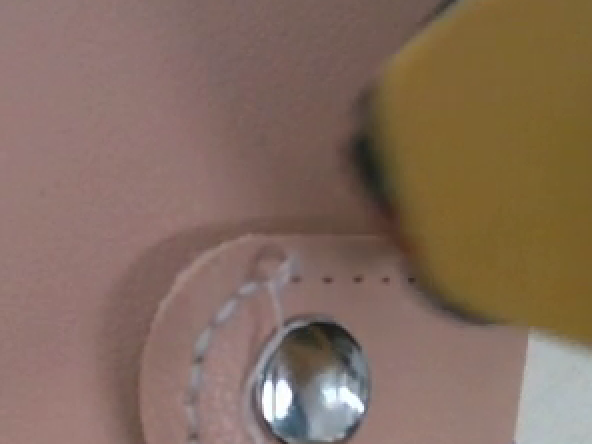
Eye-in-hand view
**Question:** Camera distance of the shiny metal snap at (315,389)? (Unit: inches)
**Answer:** About 2.3 in from the camera.

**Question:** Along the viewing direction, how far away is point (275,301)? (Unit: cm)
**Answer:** That's 5.8 cm.

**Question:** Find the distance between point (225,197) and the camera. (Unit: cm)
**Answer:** Close to 5.9 cm.

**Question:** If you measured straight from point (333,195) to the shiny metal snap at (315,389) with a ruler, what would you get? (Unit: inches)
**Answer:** 0.6 in

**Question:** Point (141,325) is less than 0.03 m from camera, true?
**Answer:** no

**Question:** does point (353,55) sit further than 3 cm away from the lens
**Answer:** yes

